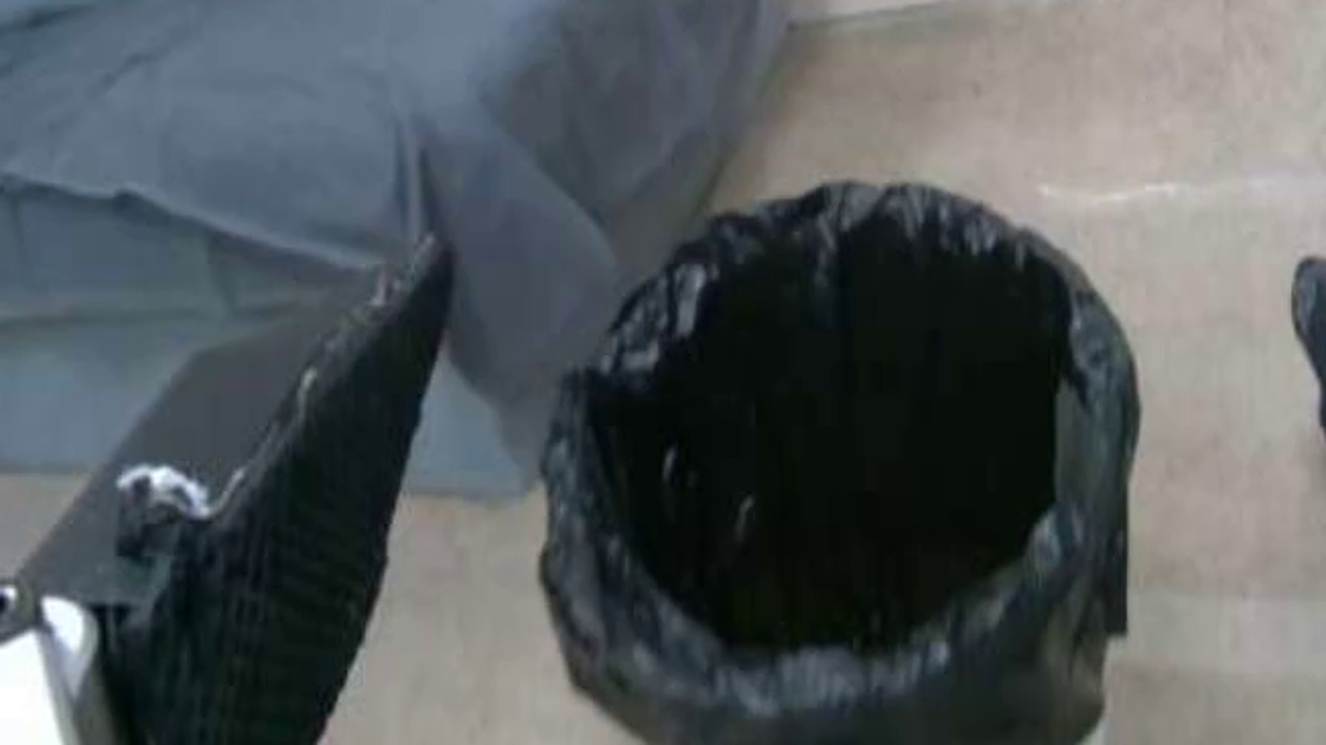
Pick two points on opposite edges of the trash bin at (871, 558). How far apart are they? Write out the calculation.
Physical size ~ 22.3 cm
Opposite edges: (545, 546), (1124, 569)
Size in pixels = sqrt((1124 - 545)**2 + (569 - 546)**2) = 579 px
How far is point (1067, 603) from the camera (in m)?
0.34
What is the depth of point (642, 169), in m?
0.96
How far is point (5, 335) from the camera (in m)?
1.04
